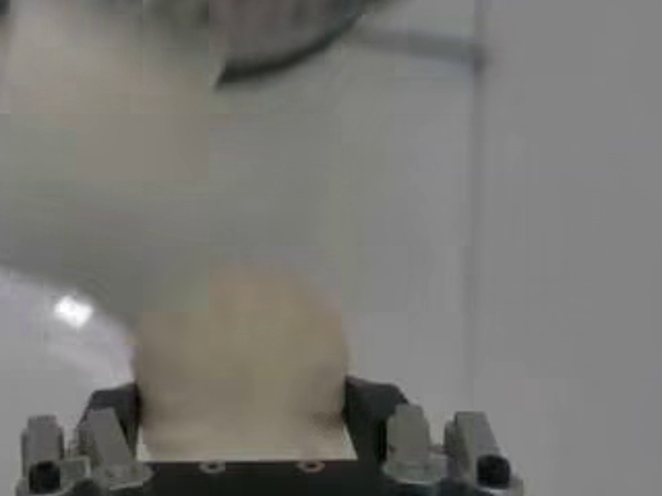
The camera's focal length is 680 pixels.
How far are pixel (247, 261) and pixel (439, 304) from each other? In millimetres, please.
Approx. 173 mm
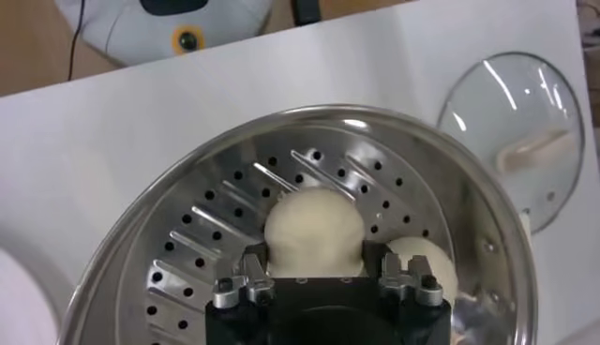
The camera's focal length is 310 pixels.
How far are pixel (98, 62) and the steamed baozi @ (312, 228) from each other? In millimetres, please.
Approx. 1045 mm
